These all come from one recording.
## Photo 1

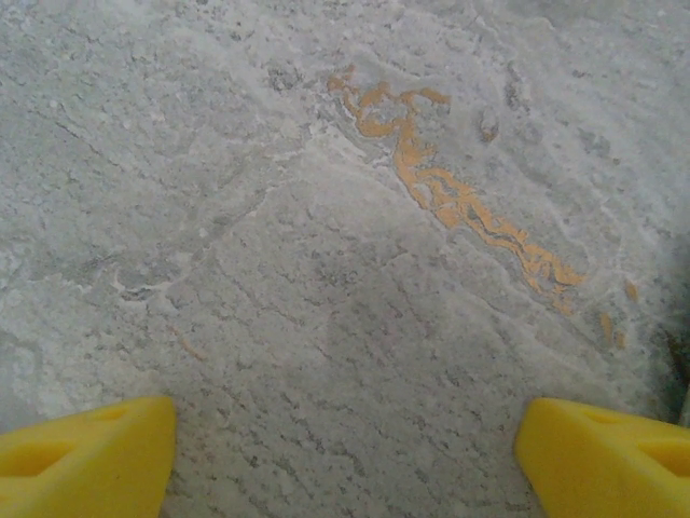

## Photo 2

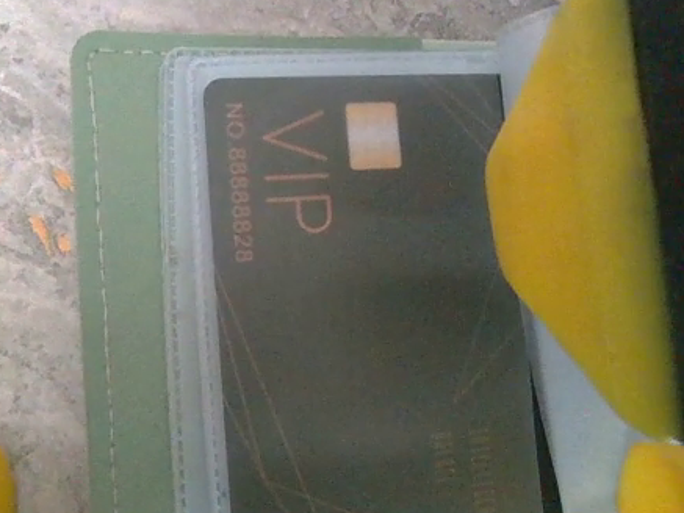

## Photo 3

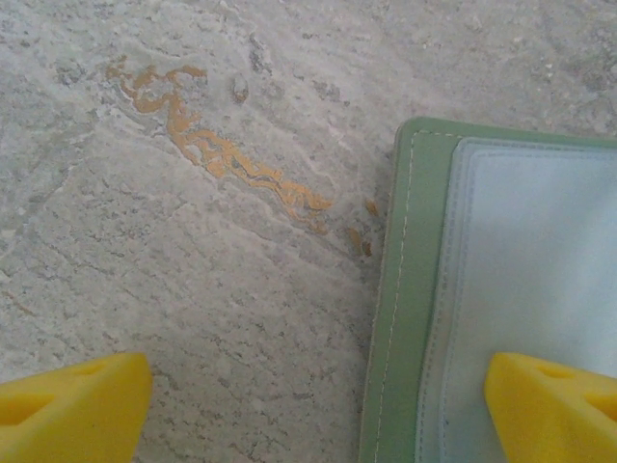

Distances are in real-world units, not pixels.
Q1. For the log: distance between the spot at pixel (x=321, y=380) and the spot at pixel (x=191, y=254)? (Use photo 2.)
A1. 0.028 metres

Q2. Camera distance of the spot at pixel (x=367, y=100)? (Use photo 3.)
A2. 0.100 metres

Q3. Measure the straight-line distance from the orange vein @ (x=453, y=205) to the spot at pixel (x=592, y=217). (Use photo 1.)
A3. 0.030 metres

